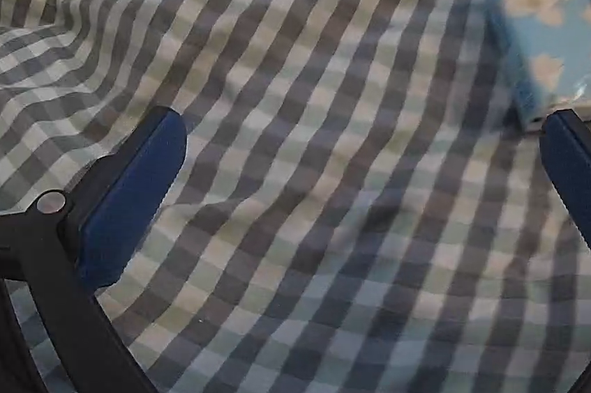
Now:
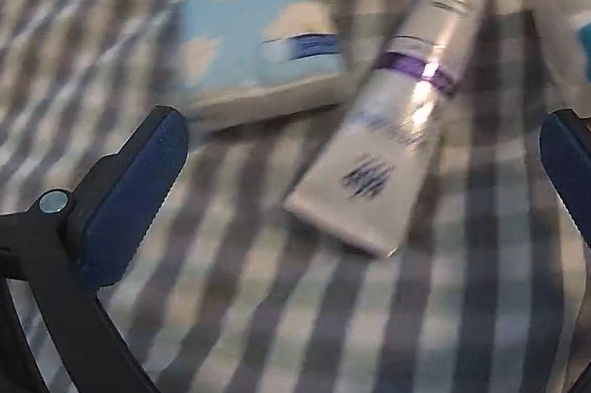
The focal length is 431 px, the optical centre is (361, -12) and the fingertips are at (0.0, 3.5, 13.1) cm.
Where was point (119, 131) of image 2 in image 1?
[407, 110]
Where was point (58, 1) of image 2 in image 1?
out of view
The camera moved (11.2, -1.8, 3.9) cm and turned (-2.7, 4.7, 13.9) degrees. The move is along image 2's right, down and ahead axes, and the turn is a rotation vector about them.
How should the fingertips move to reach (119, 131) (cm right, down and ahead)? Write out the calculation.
Same point in image 1: (407, 110)
Lens distortion: too large to triangulate
Depth by eye ≈ 14.2 cm
Right of the camera ≈ -9.4 cm
Down from the camera ≈ 5.5 cm
From the fingertips = (right, down, depth) - fingertips = (-9.4, 5.5, 14.2) - (0.0, 3.5, 13.1) = (-9.4, 2.0, 1.1) cm
Between the fingers? no
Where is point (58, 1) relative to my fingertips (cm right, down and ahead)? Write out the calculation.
Same point in image 1: out of view, so can't triangulate
Depth by eye ≈ 17.8 cm
Right of the camera ≈ -15.2 cm
Down from the camera ≈ 0.6 cm
From the fingertips = (right, down, depth) - fingertips = (-15.2, 0.6, 17.8) - (0.0, 3.5, 13.1) = (-15.2, -2.9, 4.7) cm
Between the fingers? no
